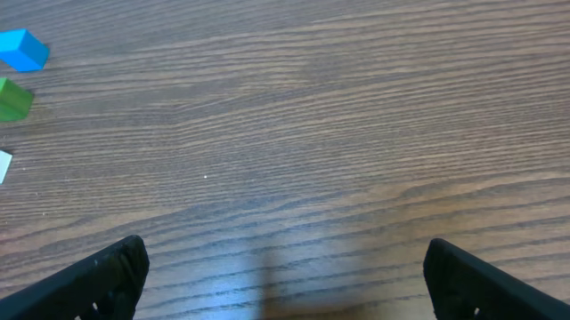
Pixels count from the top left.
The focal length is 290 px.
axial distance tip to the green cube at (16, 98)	175 mm
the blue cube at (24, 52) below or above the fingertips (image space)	above
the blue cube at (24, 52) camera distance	275 mm
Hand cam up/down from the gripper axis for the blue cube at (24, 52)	up
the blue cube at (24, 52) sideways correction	250 mm left
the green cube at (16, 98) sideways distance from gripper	239 mm left
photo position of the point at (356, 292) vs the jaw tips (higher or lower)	lower
